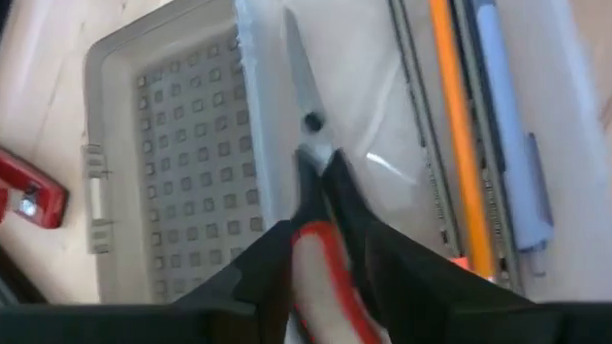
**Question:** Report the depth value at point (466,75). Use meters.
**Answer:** Approximately 0.157 m.

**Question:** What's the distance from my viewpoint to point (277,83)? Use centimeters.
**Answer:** Approximately 19.4 cm.

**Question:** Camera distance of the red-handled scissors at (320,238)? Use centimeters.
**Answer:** Approximately 18.6 cm.

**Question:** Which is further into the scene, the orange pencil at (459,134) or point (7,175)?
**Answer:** Point (7,175).

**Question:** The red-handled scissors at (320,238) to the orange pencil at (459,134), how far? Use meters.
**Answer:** Approximately 0.088 m.

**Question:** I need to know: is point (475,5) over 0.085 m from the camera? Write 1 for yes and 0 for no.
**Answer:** 1

